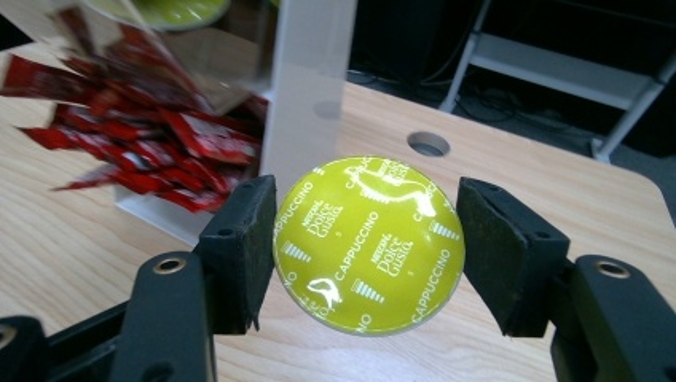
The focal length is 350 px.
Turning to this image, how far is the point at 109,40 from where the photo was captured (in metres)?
0.140

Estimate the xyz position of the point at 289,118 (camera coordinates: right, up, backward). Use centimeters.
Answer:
(-2.9, 4.3, -20.8)

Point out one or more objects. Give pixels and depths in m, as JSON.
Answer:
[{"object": "coffee capsule", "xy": [367, 242], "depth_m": 0.092}]

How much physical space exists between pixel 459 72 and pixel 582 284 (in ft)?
5.544

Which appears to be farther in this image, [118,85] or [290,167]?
[290,167]

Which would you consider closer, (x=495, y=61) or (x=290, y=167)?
(x=290, y=167)

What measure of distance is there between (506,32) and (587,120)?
64.5 centimetres

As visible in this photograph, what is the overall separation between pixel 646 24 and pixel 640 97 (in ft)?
0.978

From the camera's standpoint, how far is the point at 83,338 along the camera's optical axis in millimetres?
63

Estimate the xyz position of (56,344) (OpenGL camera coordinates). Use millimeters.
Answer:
(-49, -27, -60)

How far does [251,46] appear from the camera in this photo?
164 millimetres

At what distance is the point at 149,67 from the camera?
0.146 meters

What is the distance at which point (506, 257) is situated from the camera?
7.8 centimetres

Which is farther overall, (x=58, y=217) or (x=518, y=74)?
(x=518, y=74)

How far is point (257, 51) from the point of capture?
16.9 centimetres

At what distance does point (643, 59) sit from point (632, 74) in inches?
2.51

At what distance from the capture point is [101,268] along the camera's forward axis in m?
0.241

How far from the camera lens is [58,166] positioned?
0.307m
